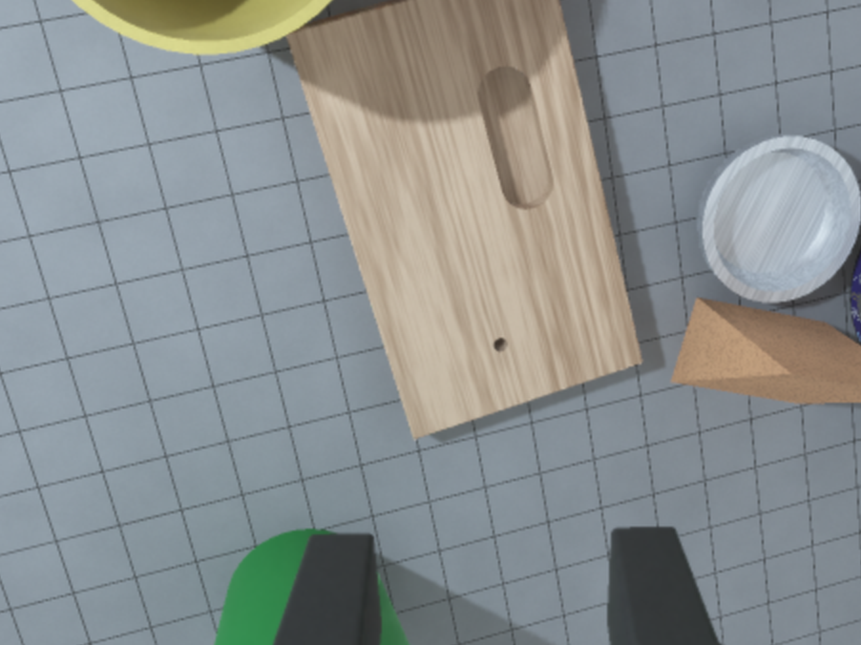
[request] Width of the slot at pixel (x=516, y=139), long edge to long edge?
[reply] 17 millimeters
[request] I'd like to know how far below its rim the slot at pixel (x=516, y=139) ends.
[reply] 7 millimeters
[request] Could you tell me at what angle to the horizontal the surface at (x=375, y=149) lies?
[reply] 0°
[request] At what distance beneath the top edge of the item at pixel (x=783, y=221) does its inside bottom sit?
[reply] 11 millimeters
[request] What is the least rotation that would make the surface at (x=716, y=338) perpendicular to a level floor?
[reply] 0°
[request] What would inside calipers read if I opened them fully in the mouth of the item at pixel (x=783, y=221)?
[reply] 49 millimeters
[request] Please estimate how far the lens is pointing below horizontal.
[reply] 68°
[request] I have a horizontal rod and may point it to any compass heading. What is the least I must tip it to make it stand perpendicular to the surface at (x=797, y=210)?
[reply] 90°
